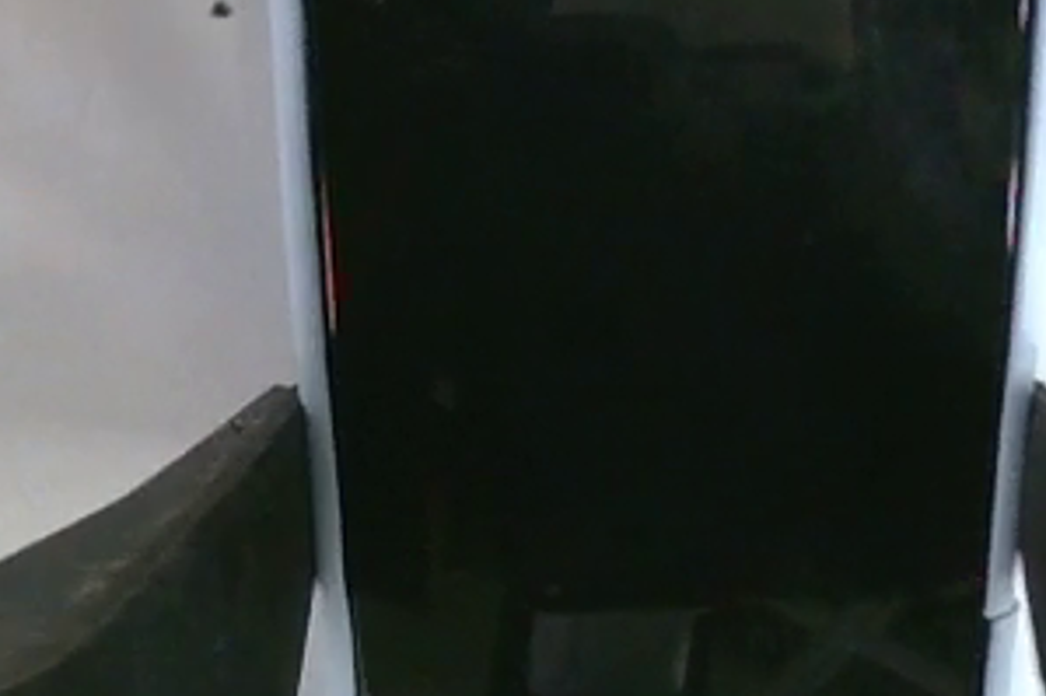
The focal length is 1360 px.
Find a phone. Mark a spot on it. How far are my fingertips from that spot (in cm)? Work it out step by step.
Where the fingertips would meet: pixel (672, 394), depth ≈ 14.9 cm
Phone: pixel (655, 8), depth ≈ 12.4 cm
Forward = object depth - fingertip depth = 12.4 - 14.9 = -2.5 cm
Right of the fingertips ≈ -0.1 cm
Down from the fingertips ≈ -3.8 cm
Straight-line distance = sqrt(forward^2 + right^2 + down^2) = sqrt((-2.5)^2 + (-0.1)^2 + (-3.8)^2) = 4.5 cm
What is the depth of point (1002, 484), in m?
0.138
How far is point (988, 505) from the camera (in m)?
0.139
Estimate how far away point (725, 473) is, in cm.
13.6
